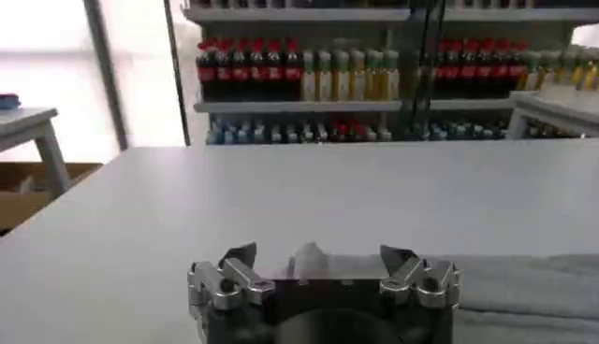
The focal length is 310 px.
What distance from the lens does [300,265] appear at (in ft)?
0.932

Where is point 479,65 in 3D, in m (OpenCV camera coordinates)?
(0.778, -0.478, 1.330)

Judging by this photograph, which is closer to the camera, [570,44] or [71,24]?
[570,44]

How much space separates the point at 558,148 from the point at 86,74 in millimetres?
2268

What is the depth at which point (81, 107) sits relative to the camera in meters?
1.941

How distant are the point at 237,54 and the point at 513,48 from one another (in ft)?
3.886

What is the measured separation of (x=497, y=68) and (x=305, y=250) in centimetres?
143.7

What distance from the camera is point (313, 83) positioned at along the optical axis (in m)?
1.311

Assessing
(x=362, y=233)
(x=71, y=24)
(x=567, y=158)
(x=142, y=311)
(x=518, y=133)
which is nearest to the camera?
(x=142, y=311)

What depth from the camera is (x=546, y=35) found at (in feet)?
5.327

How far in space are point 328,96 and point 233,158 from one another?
2.891 feet

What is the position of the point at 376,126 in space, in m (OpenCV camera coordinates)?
(0.379, -0.245, 1.537)

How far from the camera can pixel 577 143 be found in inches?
24.27

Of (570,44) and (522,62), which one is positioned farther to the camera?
(570,44)

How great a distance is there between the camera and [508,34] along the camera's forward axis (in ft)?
5.248

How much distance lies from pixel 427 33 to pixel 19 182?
2544mm

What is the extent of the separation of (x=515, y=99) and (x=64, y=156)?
2596mm

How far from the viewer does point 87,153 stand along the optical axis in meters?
2.069

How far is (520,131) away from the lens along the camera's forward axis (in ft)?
4.028

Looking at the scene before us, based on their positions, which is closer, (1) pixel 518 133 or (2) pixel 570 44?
(1) pixel 518 133

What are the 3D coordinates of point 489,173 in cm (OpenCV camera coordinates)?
(30.0, -0.4, 48.9)

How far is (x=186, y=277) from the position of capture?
0.278 metres

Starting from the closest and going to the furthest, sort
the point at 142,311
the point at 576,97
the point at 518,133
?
the point at 142,311
the point at 576,97
the point at 518,133
